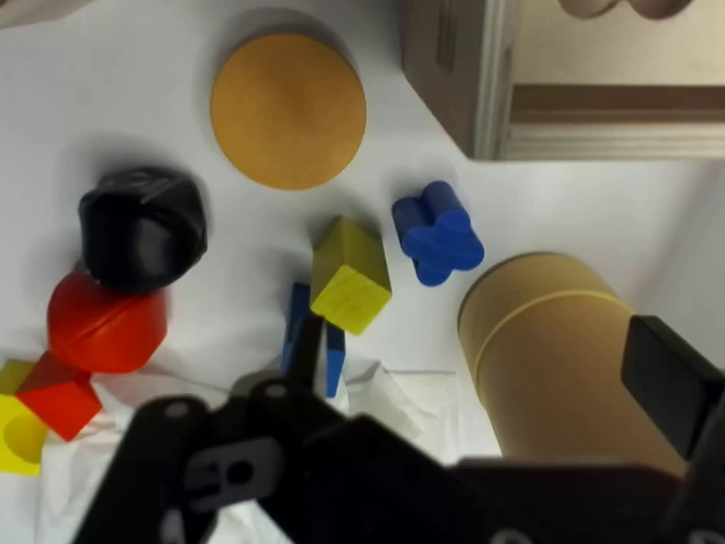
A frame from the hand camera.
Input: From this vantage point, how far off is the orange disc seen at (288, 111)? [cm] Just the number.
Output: 25.1
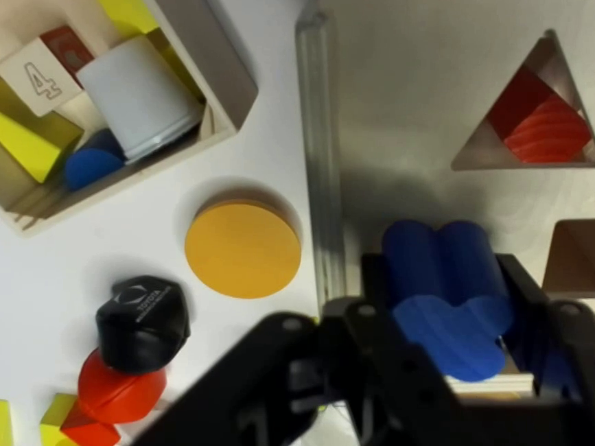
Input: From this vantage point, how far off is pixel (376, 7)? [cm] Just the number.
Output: 13.2
